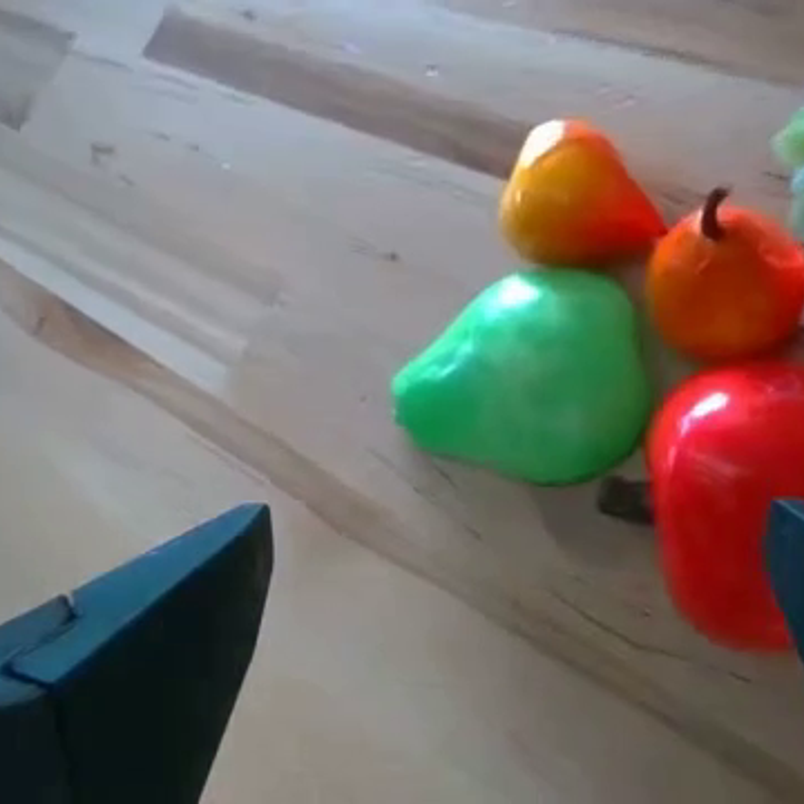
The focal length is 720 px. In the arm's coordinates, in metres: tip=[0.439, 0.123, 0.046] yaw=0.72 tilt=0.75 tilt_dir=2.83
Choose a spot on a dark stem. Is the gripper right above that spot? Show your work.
Dark stem: at (713, 215)
Spot straight below the gripper: (616, 545)
Gap right in the image ~ 0.028 m
Gap up in the image ~ 0.058 m
Image right, in the arm's axes = (cos(yaw), sin(yaw)) = (cos(0.72), sin(0.72)) = (0.752, 0.659)
Image up, in the arm's axes = (-sin(yaw), cos(yaw)) = (-0.659, 0.752)
Move = gap right * image right + gap up * image up = 0.028 * (0.752, 0.659) + 0.058 * (-0.659, 0.752) = (-0.017, 0.062) m
New position = tip + move = (0.439, 0.123) + (-0.017, 0.062) = (0.422, 0.185) m
Length of the move = sqrt((-0.017)**2 + 0.062**2) = 0.064 m
Lined up (within 0.02 m)? 0.064 >= 0.02, so no
